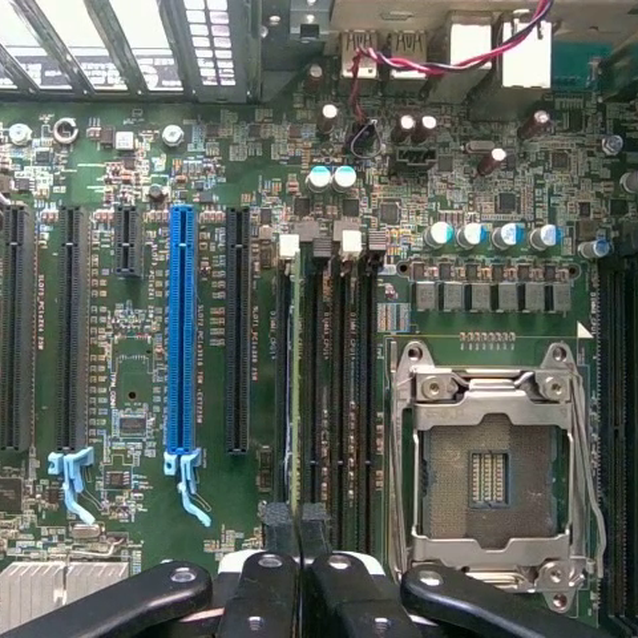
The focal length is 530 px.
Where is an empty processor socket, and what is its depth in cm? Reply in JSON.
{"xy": [491, 465], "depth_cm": 20.0}
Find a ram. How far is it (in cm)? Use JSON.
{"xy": [298, 386], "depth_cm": 19.5}
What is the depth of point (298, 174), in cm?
20.3
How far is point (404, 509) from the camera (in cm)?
19.9
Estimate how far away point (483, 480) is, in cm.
19.9
